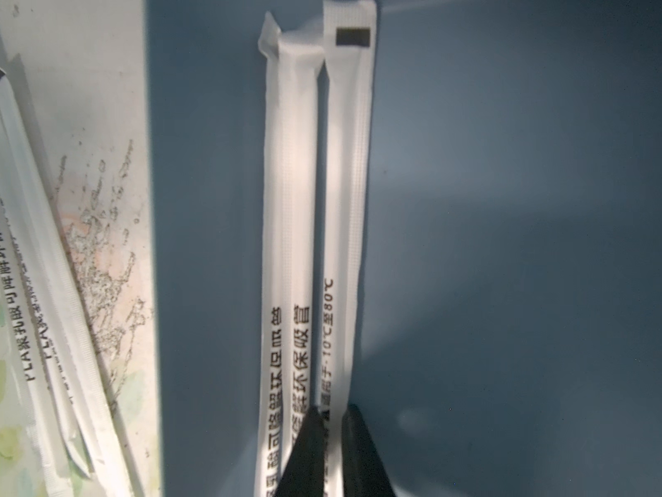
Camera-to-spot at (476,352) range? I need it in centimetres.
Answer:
about 8 centimeters
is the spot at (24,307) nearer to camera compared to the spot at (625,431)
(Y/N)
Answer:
N
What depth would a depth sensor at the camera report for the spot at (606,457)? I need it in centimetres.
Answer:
about 8 centimeters
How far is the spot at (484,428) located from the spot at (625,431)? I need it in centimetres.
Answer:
about 3 centimeters
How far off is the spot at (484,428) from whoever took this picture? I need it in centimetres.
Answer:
about 8 centimeters
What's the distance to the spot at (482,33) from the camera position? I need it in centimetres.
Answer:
about 8 centimeters
